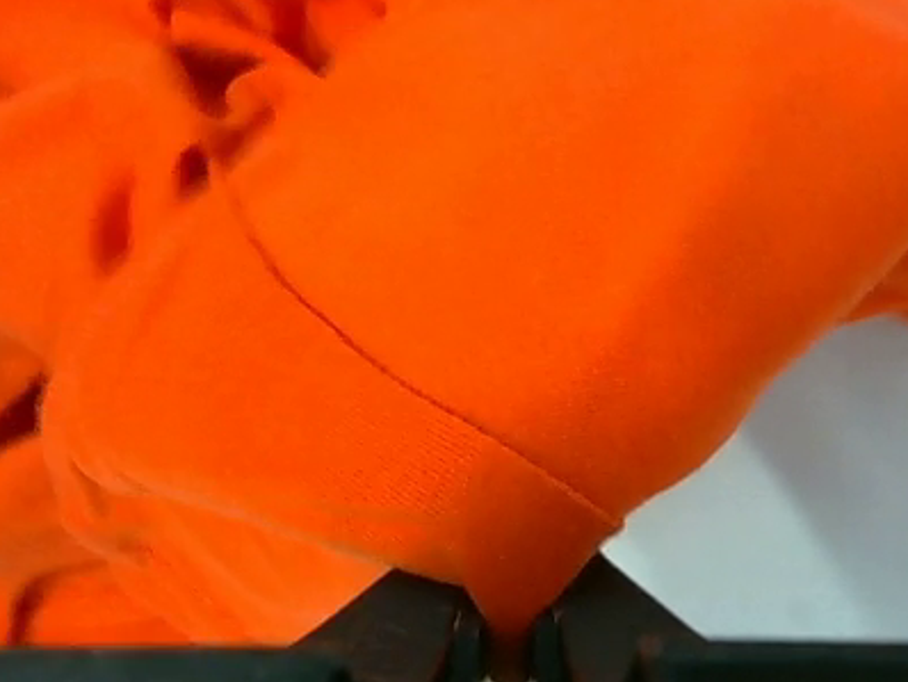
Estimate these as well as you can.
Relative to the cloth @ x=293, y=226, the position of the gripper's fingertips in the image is lower.
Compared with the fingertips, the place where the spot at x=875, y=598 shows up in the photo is lower.
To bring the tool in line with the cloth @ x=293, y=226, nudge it left.
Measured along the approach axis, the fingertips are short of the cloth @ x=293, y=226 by 2 centimeters.
